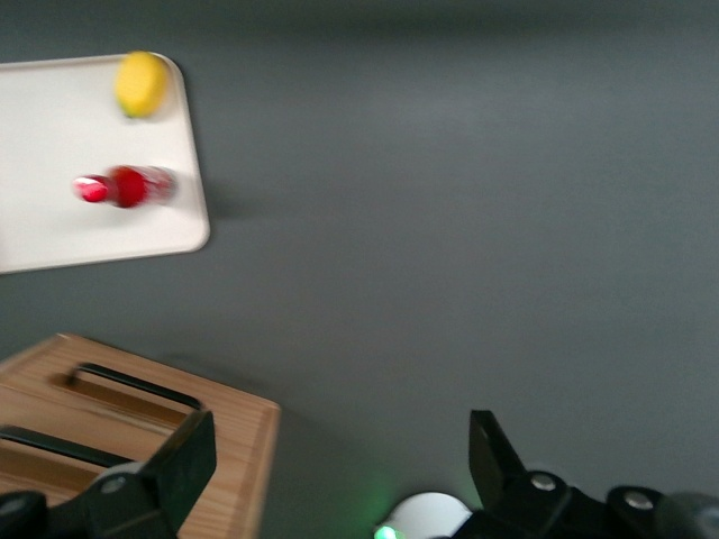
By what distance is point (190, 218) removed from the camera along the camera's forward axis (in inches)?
23.89

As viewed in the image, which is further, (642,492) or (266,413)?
(266,413)

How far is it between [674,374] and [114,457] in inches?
33.07

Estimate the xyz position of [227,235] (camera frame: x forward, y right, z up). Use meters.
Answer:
(0.617, -0.195, 0.050)

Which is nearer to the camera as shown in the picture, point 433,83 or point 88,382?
point 88,382

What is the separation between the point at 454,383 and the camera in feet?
2.289

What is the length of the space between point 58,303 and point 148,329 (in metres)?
0.127

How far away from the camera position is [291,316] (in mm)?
648

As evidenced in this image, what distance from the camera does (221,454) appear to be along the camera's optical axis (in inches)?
19.59

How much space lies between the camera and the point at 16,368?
49.6cm

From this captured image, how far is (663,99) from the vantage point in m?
0.643

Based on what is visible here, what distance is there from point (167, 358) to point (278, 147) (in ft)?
1.150

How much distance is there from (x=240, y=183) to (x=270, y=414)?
0.334 meters

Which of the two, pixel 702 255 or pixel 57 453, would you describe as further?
pixel 702 255

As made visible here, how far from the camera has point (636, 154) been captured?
656mm

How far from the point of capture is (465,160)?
0.630 m

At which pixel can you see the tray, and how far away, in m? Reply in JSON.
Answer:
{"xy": [66, 231], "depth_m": 0.593}

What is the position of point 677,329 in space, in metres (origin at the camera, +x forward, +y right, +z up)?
(0.722, 0.528, -0.100)
